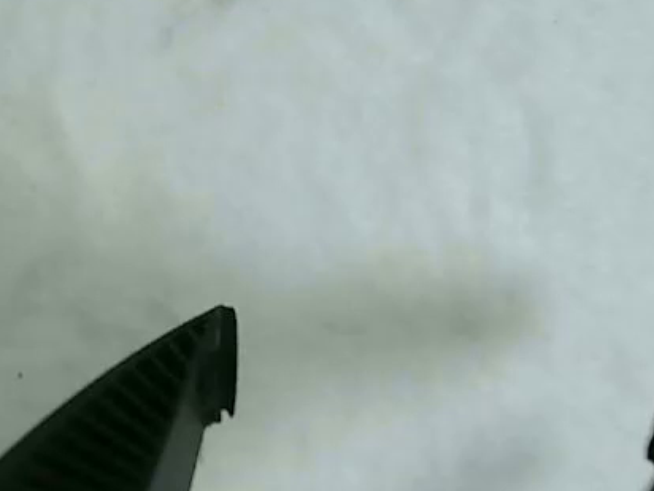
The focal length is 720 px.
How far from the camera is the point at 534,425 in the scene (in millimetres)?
149

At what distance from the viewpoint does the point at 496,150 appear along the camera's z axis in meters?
0.146

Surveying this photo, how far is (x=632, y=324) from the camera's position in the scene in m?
0.150

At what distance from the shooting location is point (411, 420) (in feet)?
0.480

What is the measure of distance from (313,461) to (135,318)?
0.045 metres

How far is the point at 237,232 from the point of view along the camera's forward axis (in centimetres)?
14.2

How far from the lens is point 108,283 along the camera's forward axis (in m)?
0.140

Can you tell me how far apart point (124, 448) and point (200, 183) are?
65 millimetres

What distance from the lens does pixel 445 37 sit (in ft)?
0.473

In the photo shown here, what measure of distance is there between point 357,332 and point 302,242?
0.069 ft

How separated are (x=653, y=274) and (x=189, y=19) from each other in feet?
0.341

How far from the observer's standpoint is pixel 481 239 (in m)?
0.146

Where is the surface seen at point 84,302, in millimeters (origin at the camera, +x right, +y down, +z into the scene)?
(-48, 11, 140)

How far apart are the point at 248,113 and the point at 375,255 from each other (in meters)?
0.038

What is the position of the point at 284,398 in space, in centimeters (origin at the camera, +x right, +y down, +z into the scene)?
(-0.8, 3.0, 14.4)

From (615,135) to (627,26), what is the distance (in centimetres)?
2.1

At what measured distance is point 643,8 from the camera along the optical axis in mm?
148

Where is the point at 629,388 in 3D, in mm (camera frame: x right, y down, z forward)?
(59, 28, 150)
